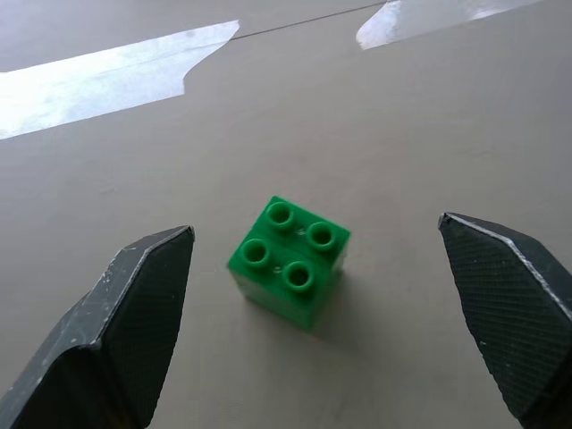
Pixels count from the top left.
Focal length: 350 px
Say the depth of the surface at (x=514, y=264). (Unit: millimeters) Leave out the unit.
69
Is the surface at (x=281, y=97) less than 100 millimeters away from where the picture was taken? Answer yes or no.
no
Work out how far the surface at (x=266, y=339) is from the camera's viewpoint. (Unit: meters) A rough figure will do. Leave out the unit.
0.13
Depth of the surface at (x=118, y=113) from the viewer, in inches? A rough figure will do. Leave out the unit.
8
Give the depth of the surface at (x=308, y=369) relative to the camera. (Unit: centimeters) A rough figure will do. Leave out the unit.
12
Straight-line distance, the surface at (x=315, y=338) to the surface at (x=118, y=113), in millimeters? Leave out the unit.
164
